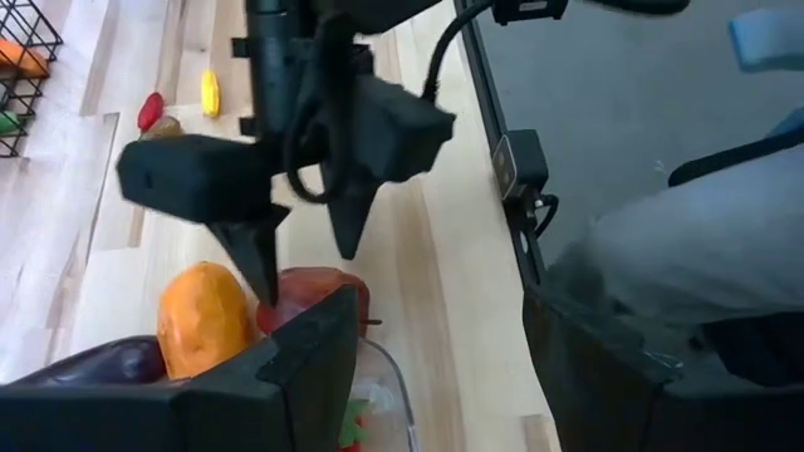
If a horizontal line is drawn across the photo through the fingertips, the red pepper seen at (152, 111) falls above it.
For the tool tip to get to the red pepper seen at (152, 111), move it 25.8 cm left, 3.0 cm up and 31.2 cm forward.
